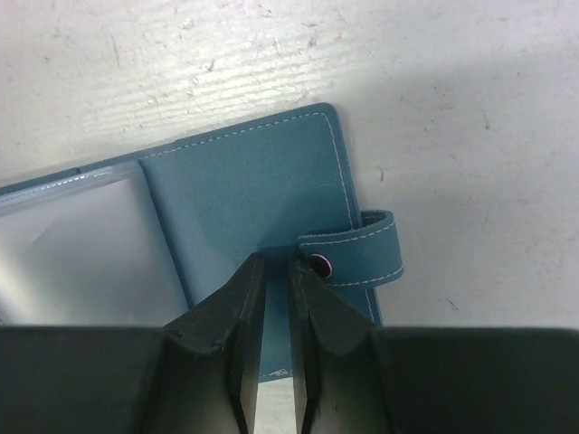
depth from camera for the surface at (317, 137)
In inches, please. Leave out the unit.
Answer: 5.4
Which has the lower depth value, the surface at (422, 413) or the surface at (269, 69)?
Answer: surface at (422, 413)
How far into the scene is the surface at (152, 319), counting from the camera? In inches, please. Leave out the unit.
Answer: 5.9
The surface at (140, 201) — depth? In inches, please. Leave out the unit.
Answer: 5.6
Compute the depth of the surface at (201, 251) in camera coordinates. In inches, please. Leave out the unit.
Answer: 6.0
